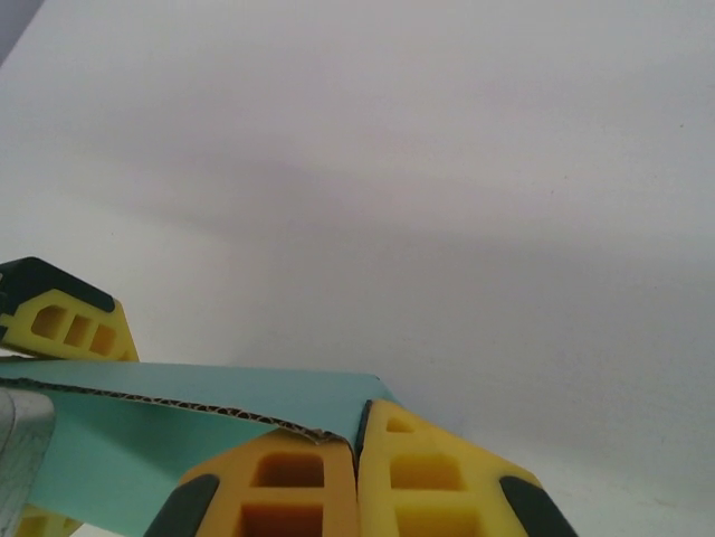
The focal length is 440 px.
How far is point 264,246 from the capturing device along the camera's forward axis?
0.905 feet

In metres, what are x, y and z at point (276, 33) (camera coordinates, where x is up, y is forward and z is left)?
(0.193, 0.357, 0.069)

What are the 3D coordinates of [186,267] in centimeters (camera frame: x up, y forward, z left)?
(0.0, 29.7, 11.9)

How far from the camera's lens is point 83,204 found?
1.232 ft

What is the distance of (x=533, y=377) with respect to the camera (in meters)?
0.19

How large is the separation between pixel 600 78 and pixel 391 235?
137mm

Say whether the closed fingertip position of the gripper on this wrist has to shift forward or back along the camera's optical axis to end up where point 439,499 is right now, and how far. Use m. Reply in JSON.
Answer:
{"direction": "back", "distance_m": 0.034}

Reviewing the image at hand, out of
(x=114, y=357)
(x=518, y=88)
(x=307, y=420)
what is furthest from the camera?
(x=518, y=88)

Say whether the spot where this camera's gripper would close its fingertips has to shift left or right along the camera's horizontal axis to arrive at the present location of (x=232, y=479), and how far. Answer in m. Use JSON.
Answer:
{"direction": "left", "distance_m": 0.020}

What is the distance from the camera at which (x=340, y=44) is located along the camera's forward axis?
1.051 feet

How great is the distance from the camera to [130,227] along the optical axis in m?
0.34

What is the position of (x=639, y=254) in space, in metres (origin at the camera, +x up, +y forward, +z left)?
(0.006, 0.190, -0.123)

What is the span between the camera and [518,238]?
0.21m

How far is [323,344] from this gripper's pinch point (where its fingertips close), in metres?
0.14

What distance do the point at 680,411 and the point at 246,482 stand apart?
6.80 inches

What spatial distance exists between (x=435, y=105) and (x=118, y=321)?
0.21 m

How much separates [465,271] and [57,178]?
1.306 ft

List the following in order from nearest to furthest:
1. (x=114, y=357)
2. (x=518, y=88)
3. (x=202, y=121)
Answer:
1. (x=114, y=357)
2. (x=518, y=88)
3. (x=202, y=121)

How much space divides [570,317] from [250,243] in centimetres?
19.0

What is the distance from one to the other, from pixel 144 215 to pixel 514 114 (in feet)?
0.90

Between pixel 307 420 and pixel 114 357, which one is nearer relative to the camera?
pixel 307 420

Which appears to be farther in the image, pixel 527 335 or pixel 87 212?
pixel 87 212

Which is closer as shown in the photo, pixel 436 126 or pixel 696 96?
pixel 696 96

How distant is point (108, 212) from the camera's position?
35.6 centimetres

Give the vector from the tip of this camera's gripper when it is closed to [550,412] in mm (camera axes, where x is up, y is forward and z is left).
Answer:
(-24, 87, -78)

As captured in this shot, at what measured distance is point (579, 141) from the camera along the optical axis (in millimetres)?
220

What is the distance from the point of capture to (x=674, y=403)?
0.17 m
